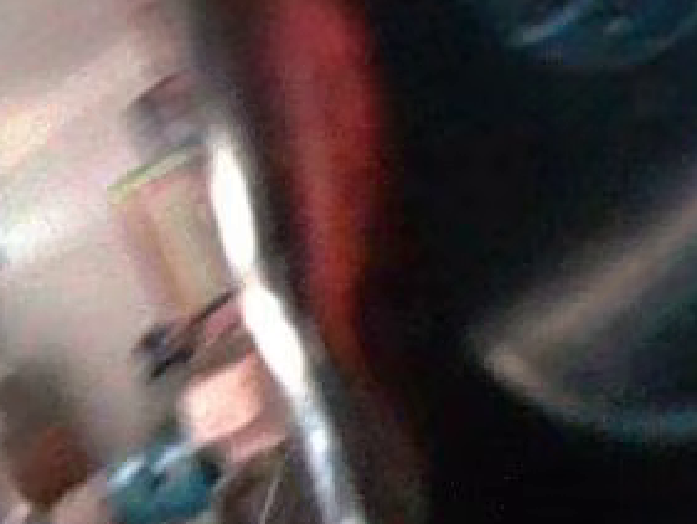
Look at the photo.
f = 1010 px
- depth at the spot at x=517, y=279: 6 cm
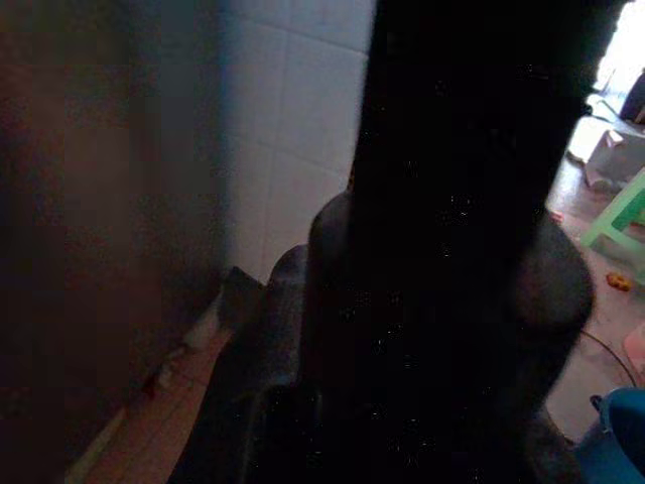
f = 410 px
- depth at the spot at x=447, y=90: 5 cm
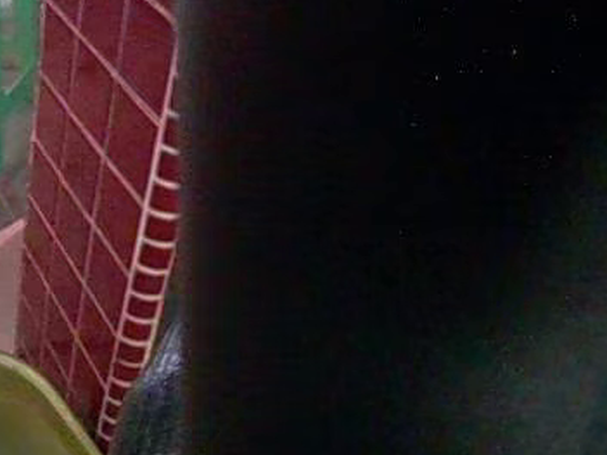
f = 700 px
- depth at the spot at x=76, y=140: 38 cm
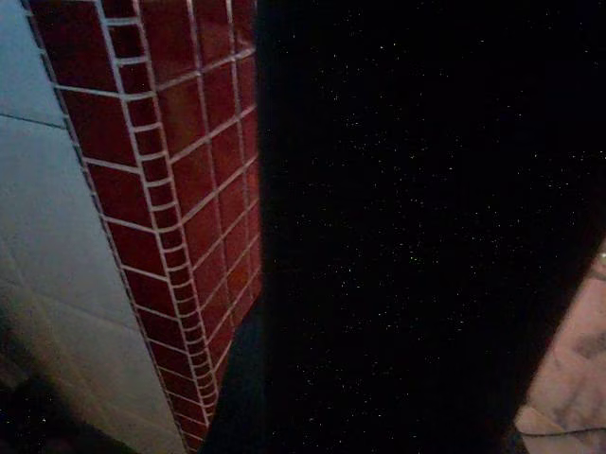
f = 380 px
- depth at the spot at x=197, y=388: 37 cm
